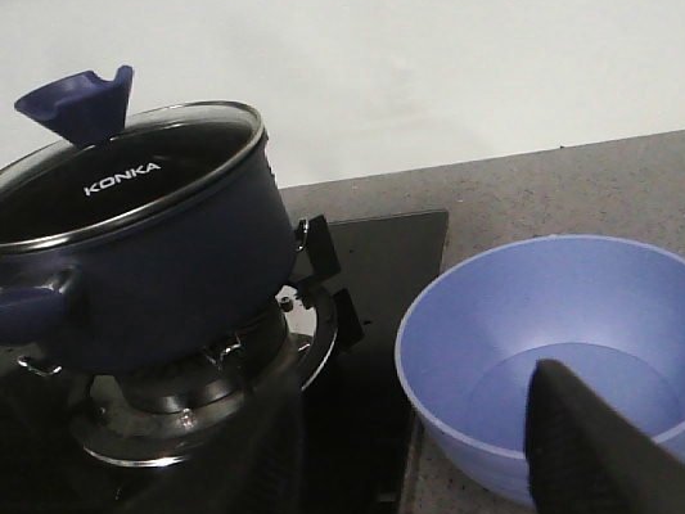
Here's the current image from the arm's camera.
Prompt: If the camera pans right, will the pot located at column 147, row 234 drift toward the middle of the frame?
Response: No

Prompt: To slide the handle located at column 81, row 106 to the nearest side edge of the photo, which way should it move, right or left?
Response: Left

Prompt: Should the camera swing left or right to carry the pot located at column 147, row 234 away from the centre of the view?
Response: Right

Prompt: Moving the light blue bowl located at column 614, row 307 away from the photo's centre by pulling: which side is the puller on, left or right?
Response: Right

